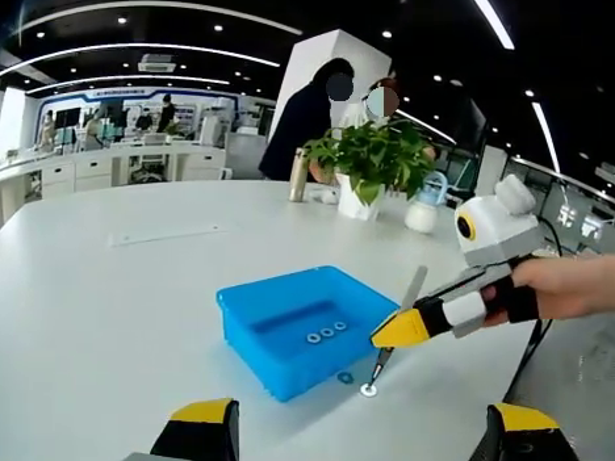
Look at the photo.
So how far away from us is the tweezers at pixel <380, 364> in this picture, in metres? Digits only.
0.226

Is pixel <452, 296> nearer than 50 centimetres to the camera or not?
Yes

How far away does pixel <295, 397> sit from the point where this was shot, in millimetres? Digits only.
216

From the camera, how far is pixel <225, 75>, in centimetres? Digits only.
501.9

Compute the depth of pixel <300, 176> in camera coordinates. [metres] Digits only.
0.940

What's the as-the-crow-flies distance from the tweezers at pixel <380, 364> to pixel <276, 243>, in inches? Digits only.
14.6

